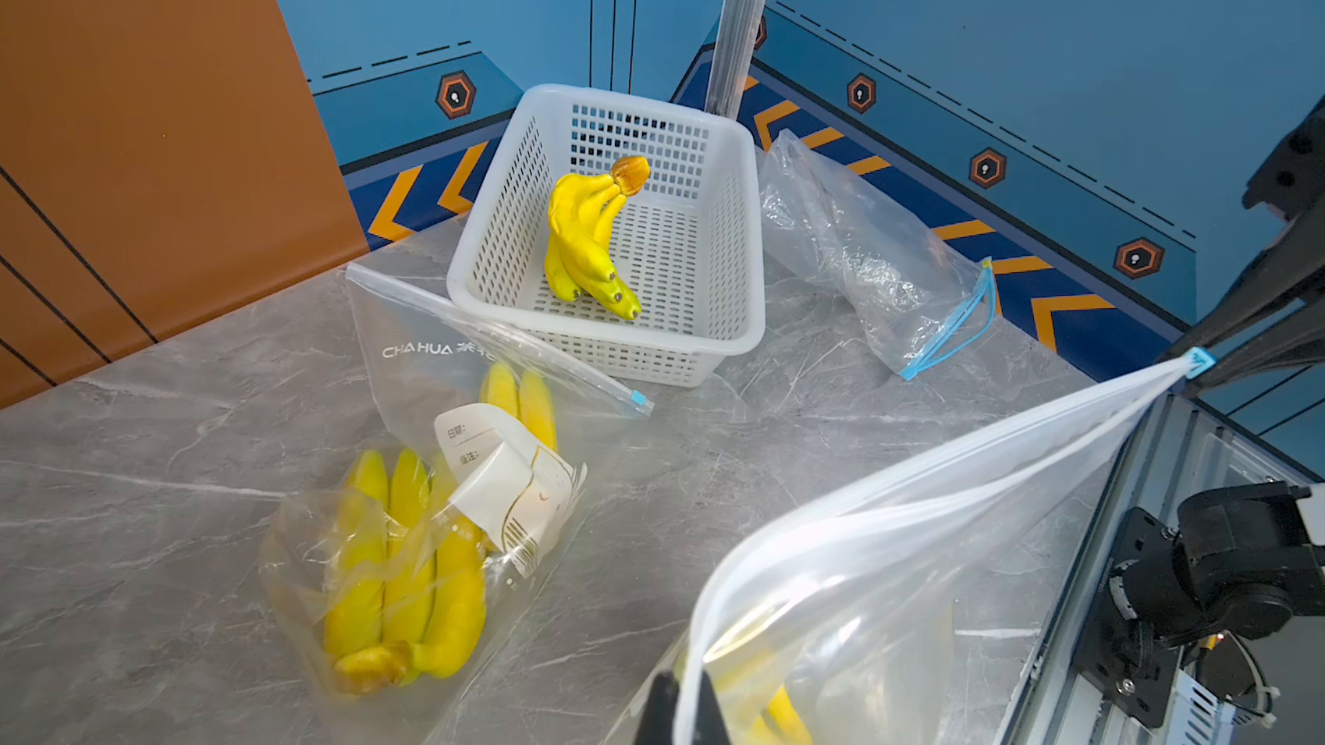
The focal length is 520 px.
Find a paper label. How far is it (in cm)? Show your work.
Location: (520, 486)
Endpoints: (437, 440), (561, 526)
Size in the image = √((561 - 437)² + (526 - 440)²) = 151 px
True size ≈ 9.2 cm
Depth = focal length × true size / size in the image = 520 × 9.2 / 151 = 31.7 cm
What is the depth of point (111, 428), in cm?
41.6
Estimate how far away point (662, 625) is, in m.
0.404
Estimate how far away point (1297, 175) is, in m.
0.209
